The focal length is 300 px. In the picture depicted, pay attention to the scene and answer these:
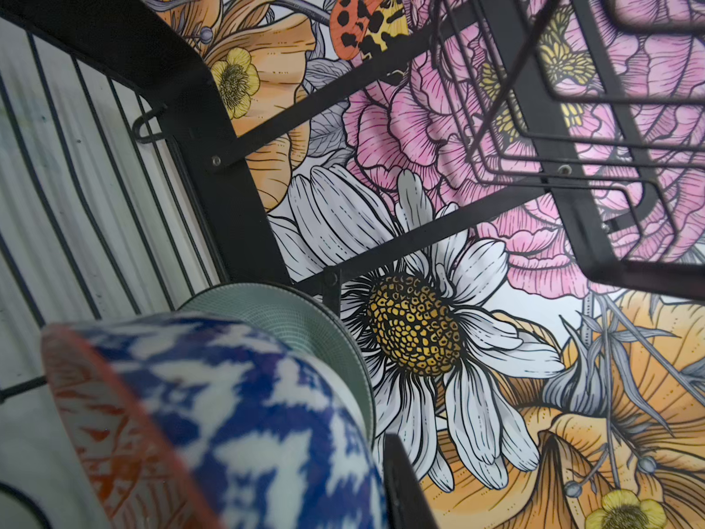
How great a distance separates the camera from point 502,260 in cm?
26.2

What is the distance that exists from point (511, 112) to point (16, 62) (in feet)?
0.799

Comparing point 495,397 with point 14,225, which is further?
point 495,397

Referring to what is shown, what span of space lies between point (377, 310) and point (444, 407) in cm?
11.0

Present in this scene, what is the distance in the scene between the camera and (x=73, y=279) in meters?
0.134

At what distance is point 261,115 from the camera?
0.308 meters

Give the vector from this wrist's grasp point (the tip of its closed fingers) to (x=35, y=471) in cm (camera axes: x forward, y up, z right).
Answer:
(0.6, -0.8, -10.7)

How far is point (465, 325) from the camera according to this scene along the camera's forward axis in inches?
10.69

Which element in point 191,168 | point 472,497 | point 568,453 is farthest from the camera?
point 472,497

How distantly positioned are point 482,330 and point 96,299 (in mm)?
274

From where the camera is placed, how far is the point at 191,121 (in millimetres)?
214

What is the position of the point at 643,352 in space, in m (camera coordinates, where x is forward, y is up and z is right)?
(0.242, -0.071, 0.252)

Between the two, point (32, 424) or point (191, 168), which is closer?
point (32, 424)

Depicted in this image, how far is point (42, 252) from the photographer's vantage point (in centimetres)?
13.0

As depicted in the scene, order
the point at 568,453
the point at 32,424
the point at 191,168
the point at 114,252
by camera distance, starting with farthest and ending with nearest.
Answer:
the point at 568,453 > the point at 191,168 > the point at 114,252 > the point at 32,424

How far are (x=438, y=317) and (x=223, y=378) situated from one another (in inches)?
9.81

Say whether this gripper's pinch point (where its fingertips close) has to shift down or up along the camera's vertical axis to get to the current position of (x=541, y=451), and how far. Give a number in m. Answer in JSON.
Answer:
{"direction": "down", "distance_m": 0.108}

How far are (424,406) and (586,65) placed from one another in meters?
0.311

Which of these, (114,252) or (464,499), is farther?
(464,499)

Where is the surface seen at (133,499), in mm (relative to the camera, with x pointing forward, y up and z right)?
(105, -79, -78)

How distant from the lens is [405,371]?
28.7cm

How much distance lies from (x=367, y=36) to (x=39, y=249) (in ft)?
0.924

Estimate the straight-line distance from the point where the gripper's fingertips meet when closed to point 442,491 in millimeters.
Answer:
266

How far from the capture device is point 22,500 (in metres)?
0.095

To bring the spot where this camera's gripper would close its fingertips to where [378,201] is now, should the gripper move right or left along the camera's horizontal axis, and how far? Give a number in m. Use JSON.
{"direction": "right", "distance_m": 0.023}

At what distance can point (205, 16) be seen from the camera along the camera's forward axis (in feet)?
1.039

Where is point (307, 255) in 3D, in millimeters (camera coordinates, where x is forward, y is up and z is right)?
(303, 7, -45)
